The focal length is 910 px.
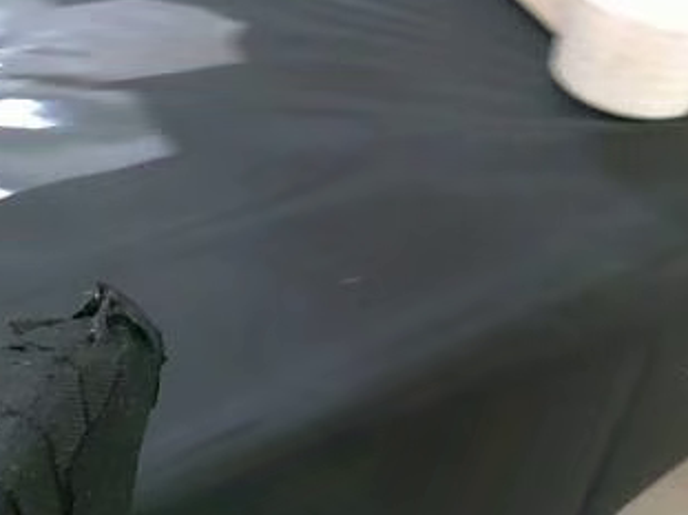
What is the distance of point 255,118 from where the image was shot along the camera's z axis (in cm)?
24.1

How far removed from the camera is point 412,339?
0.18 m

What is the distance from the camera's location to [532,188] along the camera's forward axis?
22.9 cm

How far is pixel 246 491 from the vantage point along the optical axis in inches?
6.39

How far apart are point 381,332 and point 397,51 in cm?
12.5

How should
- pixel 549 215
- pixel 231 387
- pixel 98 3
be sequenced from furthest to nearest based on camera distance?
pixel 98 3, pixel 549 215, pixel 231 387

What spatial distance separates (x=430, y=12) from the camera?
0.31 m

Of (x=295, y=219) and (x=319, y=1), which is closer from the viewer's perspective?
(x=295, y=219)

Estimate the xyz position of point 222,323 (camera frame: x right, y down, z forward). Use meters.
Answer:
(-0.024, 0.013, 0.180)

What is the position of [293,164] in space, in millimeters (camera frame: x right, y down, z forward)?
(-13, -23, 225)

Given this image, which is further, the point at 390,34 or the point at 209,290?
the point at 390,34

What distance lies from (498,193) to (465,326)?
50mm

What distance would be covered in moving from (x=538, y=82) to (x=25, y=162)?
0.494ft

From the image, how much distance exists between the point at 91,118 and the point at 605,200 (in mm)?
134

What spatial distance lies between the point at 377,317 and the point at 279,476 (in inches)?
1.55

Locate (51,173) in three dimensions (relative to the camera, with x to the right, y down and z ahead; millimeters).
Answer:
(-68, -20, 213)

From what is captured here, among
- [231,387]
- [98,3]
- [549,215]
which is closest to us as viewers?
[231,387]

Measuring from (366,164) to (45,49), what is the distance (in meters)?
0.10

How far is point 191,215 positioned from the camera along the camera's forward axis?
0.20 m

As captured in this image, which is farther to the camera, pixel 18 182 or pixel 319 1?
pixel 319 1

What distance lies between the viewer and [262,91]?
0.828 ft

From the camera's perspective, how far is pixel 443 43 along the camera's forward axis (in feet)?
0.95

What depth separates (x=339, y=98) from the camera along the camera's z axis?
25.4 cm
